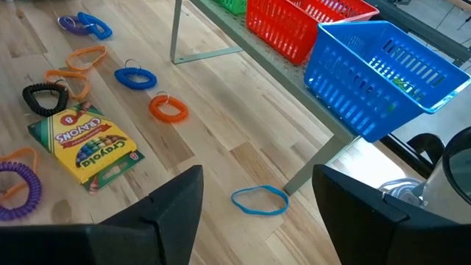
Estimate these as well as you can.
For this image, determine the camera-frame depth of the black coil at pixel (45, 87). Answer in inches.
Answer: Estimated at 12.4 inches.
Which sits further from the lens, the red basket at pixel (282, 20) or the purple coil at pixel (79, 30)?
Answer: The purple coil, by depth.
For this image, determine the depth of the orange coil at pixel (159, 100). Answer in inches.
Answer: Somewhere near 14.2 inches.
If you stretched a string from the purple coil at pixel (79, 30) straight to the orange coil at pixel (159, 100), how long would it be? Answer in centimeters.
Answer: Estimated: 21.0 centimeters.
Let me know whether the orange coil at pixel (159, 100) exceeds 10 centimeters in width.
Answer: No
